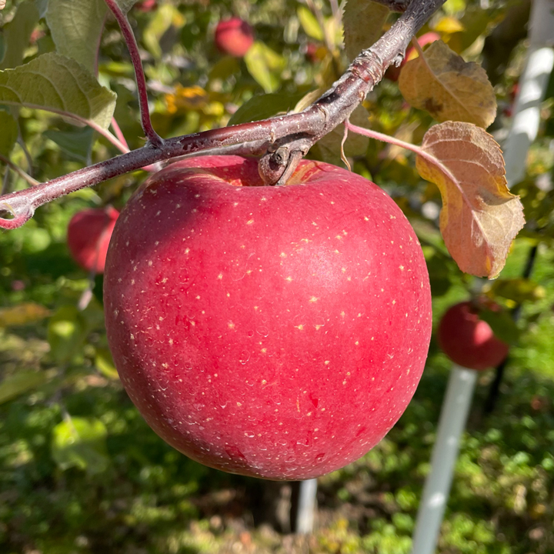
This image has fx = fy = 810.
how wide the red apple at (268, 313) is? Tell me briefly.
Somewhere near 8.9 cm.

